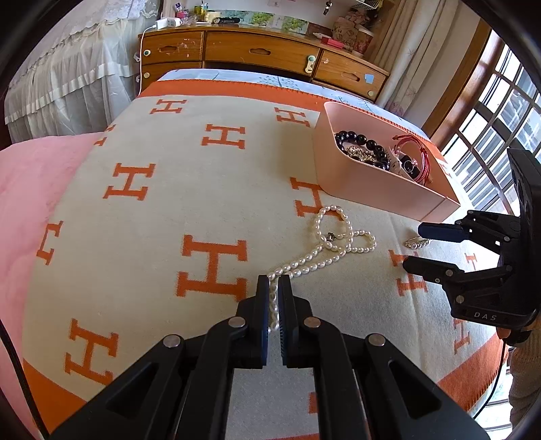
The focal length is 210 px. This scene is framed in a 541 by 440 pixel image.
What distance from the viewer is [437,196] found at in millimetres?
164

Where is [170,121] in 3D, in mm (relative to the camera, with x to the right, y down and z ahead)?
(-121, -133, 209)

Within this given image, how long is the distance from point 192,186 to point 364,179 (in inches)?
5.77

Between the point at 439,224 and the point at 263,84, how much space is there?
0.35 meters

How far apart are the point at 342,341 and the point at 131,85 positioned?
4.176ft

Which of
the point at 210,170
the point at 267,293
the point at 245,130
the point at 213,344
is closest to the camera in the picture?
the point at 213,344

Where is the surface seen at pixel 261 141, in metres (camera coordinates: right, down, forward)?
(-0.008, -0.096, 0.212)

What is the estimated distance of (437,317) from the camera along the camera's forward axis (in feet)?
0.46

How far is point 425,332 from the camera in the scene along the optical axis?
132 millimetres

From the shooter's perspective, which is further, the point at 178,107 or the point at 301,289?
the point at 178,107

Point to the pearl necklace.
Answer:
(334, 237)

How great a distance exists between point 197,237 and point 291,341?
0.329 feet

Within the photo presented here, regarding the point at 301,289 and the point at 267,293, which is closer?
the point at 267,293

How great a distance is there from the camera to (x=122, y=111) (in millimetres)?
210

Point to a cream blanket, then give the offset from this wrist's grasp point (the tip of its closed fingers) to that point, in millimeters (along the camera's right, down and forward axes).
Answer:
(142, 209), offset (-101, -51, 13)

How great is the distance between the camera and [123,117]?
0.20 meters

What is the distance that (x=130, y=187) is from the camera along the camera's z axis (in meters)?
0.15

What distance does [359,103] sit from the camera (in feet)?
1.23

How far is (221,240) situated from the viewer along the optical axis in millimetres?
145
